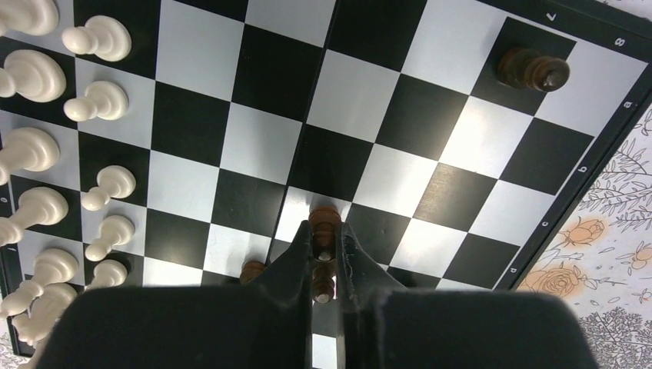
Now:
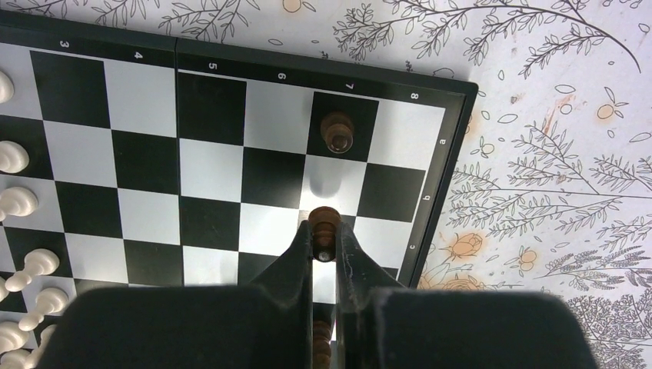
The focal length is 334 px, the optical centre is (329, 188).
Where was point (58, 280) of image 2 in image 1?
[128, 209]
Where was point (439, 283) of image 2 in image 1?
[541, 269]
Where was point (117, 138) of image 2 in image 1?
[248, 37]
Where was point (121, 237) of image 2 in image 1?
[217, 165]
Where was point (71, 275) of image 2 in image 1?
[144, 204]
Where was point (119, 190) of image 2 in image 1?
[232, 105]
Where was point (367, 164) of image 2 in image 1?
[534, 118]
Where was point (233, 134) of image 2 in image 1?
[393, 54]
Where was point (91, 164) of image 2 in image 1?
[208, 65]
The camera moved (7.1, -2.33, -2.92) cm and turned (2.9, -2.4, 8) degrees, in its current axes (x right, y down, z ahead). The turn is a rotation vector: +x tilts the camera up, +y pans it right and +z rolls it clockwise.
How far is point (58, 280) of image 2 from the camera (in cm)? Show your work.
Same point in image 1: (128, 209)
Lens distortion: small
With the camera's turn undone = (128, 209) rotated by (-2.9, 2.4, -8) degrees = (151, 252)
Parallax in x = 151 - 58 = 93 px
Pixels from centre = 151 - 329 = -178 px
Depth = (focal length * move right - pixels from centre * move ahead) / parallax = (334 * 7.1 - (-178) * (-2.92)) / 93 = (2371.4 - 519.76) / 93 = 1851.64 / 93 = 19.9 cm
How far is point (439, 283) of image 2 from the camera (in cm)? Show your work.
Same point in image 1: (541, 269)
Lens distortion: small
With the camera's turn undone = (541, 269) rotated by (-2.9, 2.4, -8) degrees = (575, 257)
Parallax in x = 575 - 439 = 136 px
Pixels from centre = 575 - 329 = 246 px
Depth = (focal length * move right - pixels from centre * move ahead) / parallax = (334 * 7.1 - 246 * (-2.92)) / 136 = (2371.4 - (-718.32)) / 136 = 3089.72 / 136 = 22.7 cm
